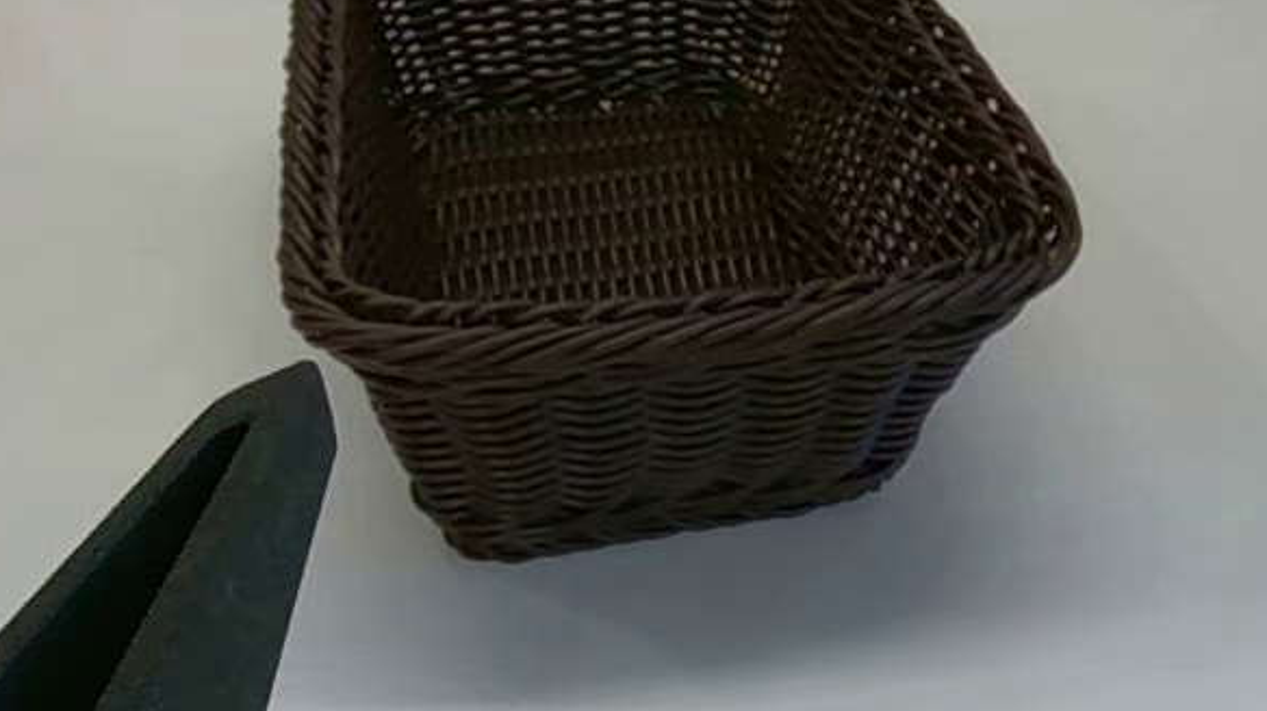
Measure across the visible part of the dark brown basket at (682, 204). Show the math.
Actual span ≈ 19.7 cm
Edges: (282, 222), (1060, 179)
Span in the image = √((1060 − 282)² + (222 − 179)²) = 779 px
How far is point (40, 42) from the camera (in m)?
0.659
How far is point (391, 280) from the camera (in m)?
0.396
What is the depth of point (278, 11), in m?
0.676
